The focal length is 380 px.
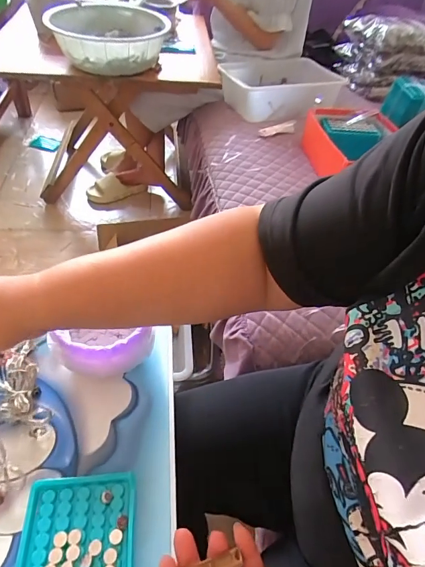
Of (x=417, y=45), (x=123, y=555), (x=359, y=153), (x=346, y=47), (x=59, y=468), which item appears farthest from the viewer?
(x=346, y=47)

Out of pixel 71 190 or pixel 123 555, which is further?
pixel 71 190

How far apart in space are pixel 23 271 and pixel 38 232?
15.3 cm

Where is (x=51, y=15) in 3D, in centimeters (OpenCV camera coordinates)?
(-42.8, -71.6, 99.4)

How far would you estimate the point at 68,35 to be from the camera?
93.2 cm

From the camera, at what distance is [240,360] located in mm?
634

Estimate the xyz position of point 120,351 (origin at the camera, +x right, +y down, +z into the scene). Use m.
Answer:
(-0.096, 0.072, 0.395)

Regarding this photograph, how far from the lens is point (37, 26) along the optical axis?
1262mm

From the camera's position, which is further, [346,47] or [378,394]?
[346,47]

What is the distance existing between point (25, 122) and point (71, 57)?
1125 mm

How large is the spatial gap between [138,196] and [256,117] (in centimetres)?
66.7

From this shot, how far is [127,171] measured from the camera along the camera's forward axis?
5.041 ft

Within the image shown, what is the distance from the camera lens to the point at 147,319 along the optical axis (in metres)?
0.341

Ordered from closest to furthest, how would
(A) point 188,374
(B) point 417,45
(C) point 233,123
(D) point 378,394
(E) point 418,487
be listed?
1. (E) point 418,487
2. (D) point 378,394
3. (A) point 188,374
4. (C) point 233,123
5. (B) point 417,45

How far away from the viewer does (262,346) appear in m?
0.633

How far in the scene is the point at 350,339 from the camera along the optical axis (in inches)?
10.54

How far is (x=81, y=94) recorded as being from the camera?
1.204 metres

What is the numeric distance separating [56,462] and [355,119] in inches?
37.45

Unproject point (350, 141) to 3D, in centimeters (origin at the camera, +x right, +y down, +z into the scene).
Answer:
(34.1, -35.0, 92.4)

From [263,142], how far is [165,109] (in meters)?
0.454

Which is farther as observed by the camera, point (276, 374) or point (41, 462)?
point (276, 374)

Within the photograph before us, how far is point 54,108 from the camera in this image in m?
1.971

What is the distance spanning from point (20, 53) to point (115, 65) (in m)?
0.309
